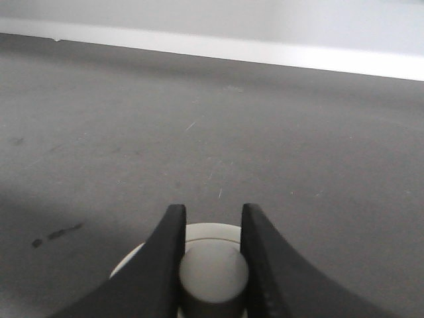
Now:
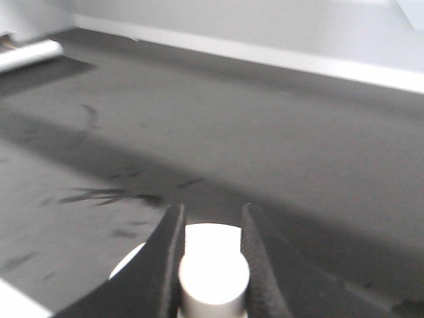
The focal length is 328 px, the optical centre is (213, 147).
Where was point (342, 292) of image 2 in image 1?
on the gripper
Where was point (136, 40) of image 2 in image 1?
[57, 39]
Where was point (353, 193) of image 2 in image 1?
[330, 225]
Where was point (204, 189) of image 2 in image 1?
[81, 243]
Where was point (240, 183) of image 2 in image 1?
[147, 226]
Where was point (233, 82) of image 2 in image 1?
[167, 79]
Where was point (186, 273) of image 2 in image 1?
moved
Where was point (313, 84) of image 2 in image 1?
[269, 76]
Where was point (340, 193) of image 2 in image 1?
[309, 228]
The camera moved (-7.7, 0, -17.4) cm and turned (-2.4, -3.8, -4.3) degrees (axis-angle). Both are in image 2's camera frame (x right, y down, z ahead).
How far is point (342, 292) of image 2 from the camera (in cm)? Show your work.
Match in image 1: it moves with the camera, so can't triangulate
Depth ≈ 7.0 cm
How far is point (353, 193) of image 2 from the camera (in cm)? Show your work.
Match in image 1: (330, 225)
Lens distortion: small
With the camera's turn undone = (330, 225) rotated by (2.4, 3.8, 4.3) degrees = (348, 222)
Parallax in y = 222 − 193 = 29 px
Pixels from centre = 222 − 147 = 75 px
Depth = (focal length × move down − pixels from centre × move ahead) / parallax = (328 × 0 − 75 × (-17.4)) / 29 = (0 − (-1305)) / 29 = 1305 / 29 = 45.0 cm
